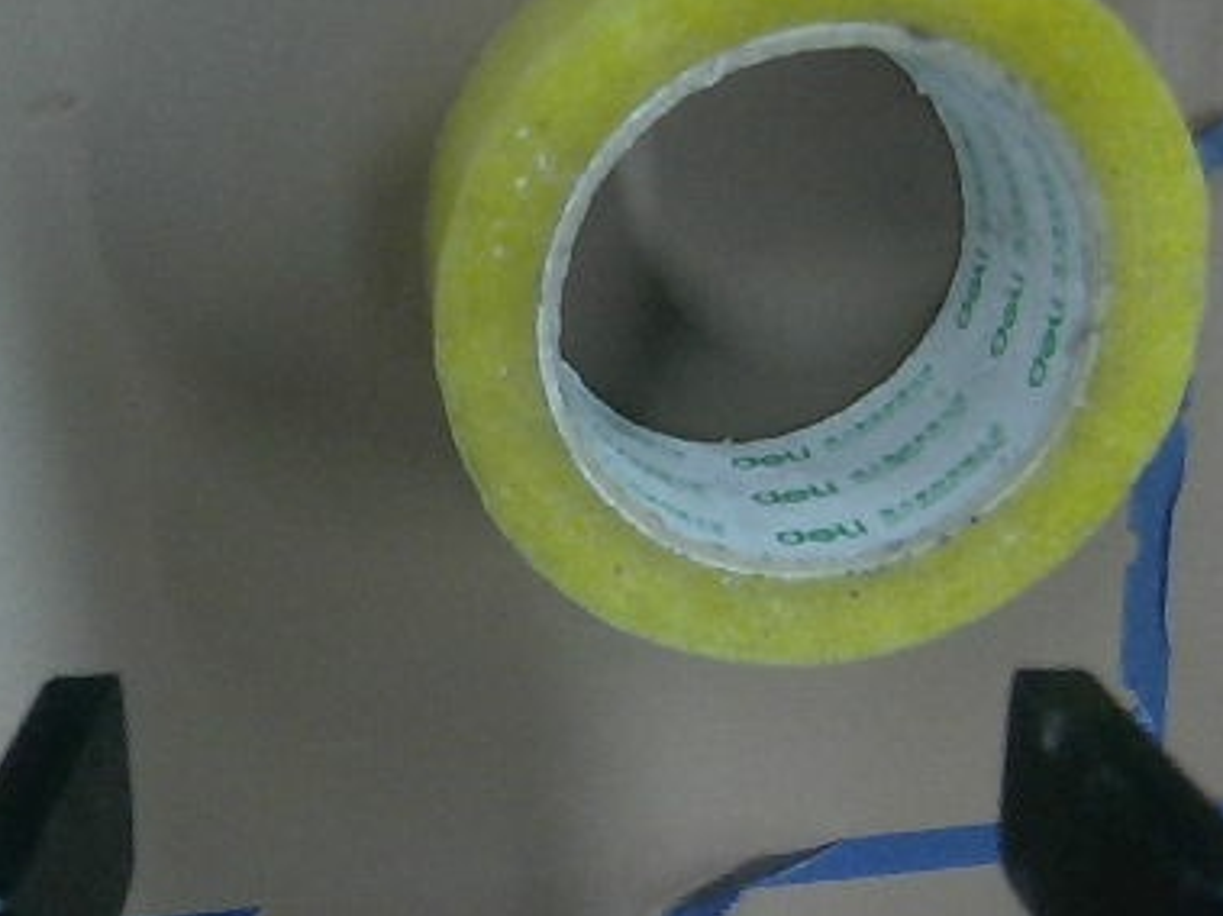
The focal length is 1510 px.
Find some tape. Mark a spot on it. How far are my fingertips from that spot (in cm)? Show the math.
Where the fingertips would meet: pixel (564, 716), depth ≈ 15.9 cm
Tape: pixel (834, 540), depth ≈ 23.4 cm
Forward = object depth - fingertip depth = 23.4 - 15.9 = 7.5 cm
Right of the fingertips ≈ 4.7 cm
Down from the fingertips ≈ -0.9 cm
Total distance = √(forward² + right² + down²) = √(7.5² + 4.7² + (-0.9)²) = 8.9 cm
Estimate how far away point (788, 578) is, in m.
0.227
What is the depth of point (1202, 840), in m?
0.112
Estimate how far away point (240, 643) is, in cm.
27.9
